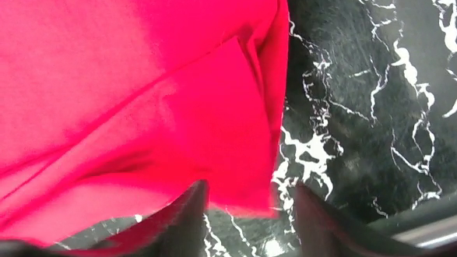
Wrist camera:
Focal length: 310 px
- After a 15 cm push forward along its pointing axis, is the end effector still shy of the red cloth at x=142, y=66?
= Nope.
